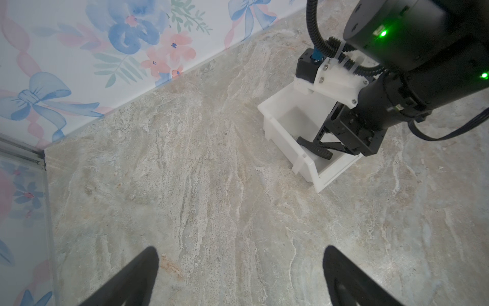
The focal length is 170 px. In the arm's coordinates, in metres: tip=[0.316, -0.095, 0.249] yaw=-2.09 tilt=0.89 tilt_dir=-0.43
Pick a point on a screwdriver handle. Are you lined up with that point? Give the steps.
Screwdriver handle: pixel (316, 151)
Going straight down, the gripper lands at: (256, 240)
Gap right in the picture ≈ 0.127 m
Gap up in the picture ≈ 0.152 m
Picture right, in the arm's axes = (cos(yaw), sin(yaw)) = (cos(-2.09), sin(-2.09)) = (-0.496, -0.868)
Picture up, in the arm's axes = (-sin(yaw), cos(yaw)) = (0.868, -0.496)
Move = gap right × picture right + gap up × picture up = 0.127 × (-0.496, -0.868) + 0.152 × (0.868, -0.496) = (0.069, -0.186) m
Goal = tip + move = (0.316, -0.095) + (0.069, -0.186) = (0.385, -0.281) m
Length of the move = √(0.069² + (-0.186)²) = 0.198 m
Lined up (within 0.02 m)? 0.198 ≥ 0.02, so no
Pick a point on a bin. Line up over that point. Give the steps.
Bin: pixel (280, 132)
Going straight down, the gripper lands at: (256, 240)
Gap right in the picture ≈ 0.052 m
Gap up in the picture ≈ 0.163 m
Picture right, in the arm's axes = (cos(yaw), sin(yaw)) = (cos(-2.09), sin(-2.09)) = (-0.496, -0.868)
Picture up, in the arm's axes = (-sin(yaw), cos(yaw)) = (0.868, -0.496)
Move = gap right × picture right + gap up × picture up = 0.052 × (-0.496, -0.868) + 0.163 × (0.868, -0.496) = (0.116, -0.126) m
Goal = tip + move = (0.316, -0.095) + (0.116, -0.126) = (0.432, -0.221) m
Length of the move = √(0.116² + (-0.126)²) = 0.171 m
Lined up before moving (within 0.02 m)? 0.171 ≥ 0.02, so no
